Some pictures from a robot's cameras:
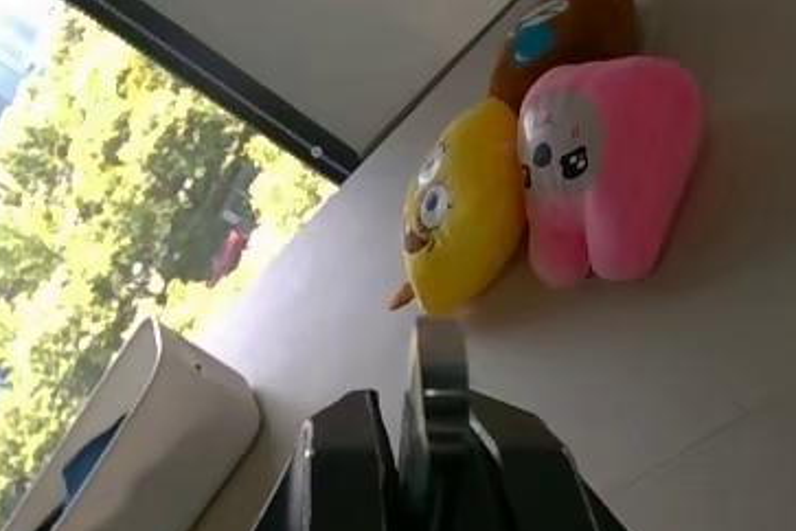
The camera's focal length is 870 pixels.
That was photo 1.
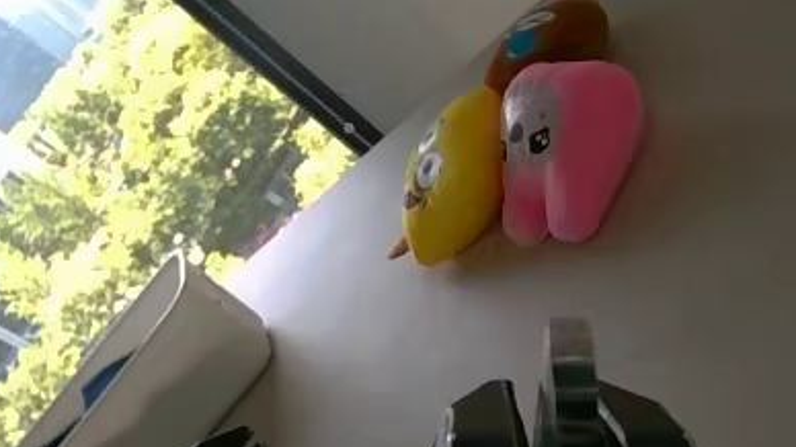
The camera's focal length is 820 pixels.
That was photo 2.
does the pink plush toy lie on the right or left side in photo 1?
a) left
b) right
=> b
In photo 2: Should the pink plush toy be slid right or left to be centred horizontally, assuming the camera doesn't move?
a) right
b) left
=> b
